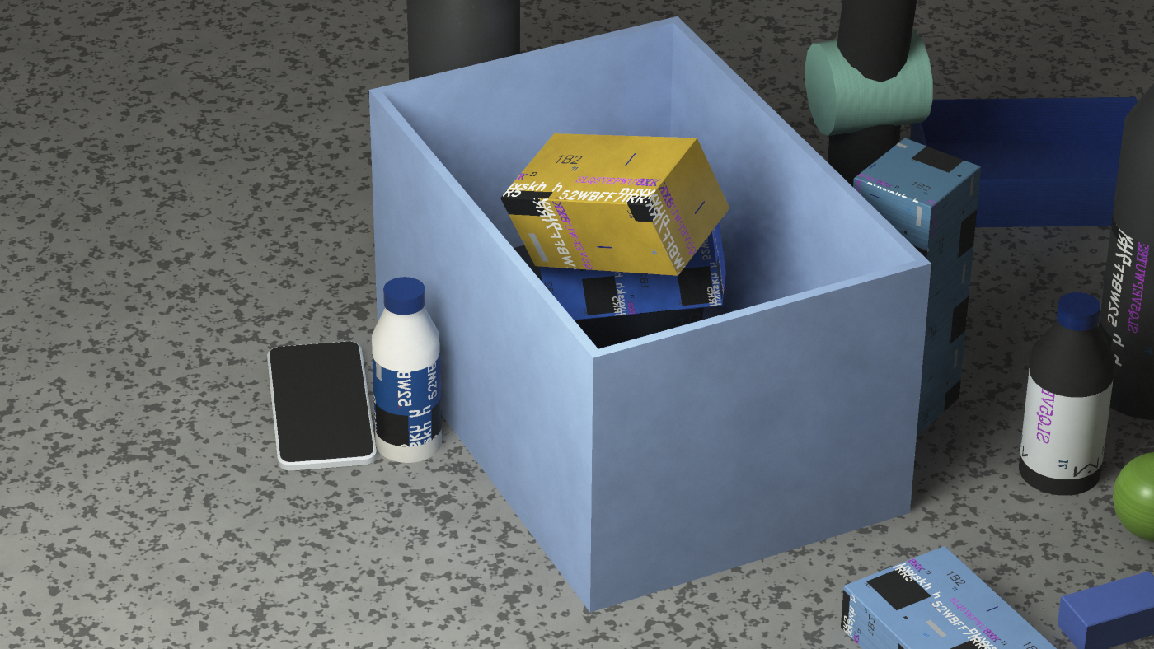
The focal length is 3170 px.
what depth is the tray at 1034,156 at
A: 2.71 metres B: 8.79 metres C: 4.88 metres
A: 2.71 metres
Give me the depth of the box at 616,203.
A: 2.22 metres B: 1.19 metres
A: 2.22 metres
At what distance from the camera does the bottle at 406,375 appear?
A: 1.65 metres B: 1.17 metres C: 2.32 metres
C: 2.32 metres
